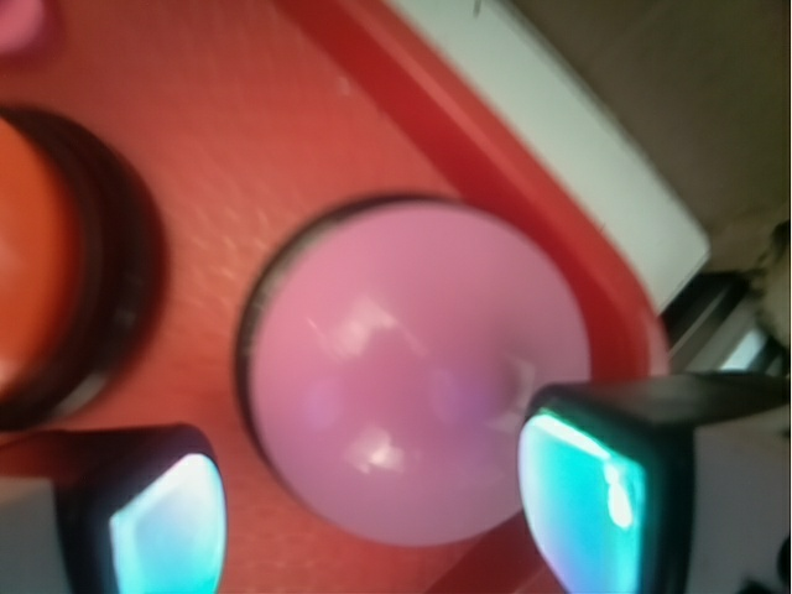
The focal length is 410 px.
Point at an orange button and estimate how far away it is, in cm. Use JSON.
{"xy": [40, 223], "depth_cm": 7.5}
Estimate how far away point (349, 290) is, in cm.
8.0
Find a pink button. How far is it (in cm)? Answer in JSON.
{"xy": [408, 337], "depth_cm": 8.0}
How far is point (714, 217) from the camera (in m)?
0.128
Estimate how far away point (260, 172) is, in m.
0.115
